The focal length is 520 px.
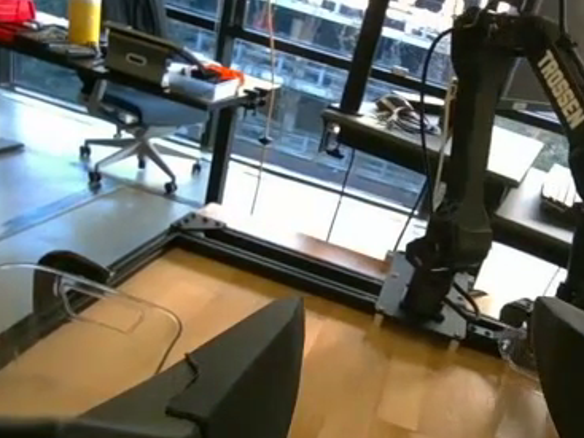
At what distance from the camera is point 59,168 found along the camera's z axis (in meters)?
3.318

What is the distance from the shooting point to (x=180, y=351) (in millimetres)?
578

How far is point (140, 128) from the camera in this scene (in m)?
3.286

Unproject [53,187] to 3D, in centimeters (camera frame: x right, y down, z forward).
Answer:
(-128.8, -17.2, 304.8)

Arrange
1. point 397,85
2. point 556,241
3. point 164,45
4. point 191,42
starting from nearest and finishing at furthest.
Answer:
point 556,241 → point 164,45 → point 397,85 → point 191,42

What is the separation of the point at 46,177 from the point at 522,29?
10.102 feet

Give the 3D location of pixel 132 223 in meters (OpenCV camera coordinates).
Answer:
(-0.809, 0.027, 2.824)

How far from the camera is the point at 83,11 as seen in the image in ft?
7.545

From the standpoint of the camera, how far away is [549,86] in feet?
1.763

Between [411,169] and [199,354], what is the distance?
1092 mm

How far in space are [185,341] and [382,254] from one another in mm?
396

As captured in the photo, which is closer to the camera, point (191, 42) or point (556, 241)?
point (556, 241)

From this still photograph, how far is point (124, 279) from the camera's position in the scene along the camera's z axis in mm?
676

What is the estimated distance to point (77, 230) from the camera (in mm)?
2674

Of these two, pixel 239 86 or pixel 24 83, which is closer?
pixel 239 86

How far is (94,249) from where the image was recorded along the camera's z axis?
2528 millimetres

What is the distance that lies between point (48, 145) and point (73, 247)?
4.476 ft

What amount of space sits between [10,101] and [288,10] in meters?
2.222

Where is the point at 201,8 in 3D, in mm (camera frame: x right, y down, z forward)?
(-593, -1414, 3620)

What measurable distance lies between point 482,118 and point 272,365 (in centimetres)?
60.8

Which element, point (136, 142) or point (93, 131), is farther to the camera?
point (93, 131)

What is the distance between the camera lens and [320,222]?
3053 mm

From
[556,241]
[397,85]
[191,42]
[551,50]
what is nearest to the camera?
[551,50]
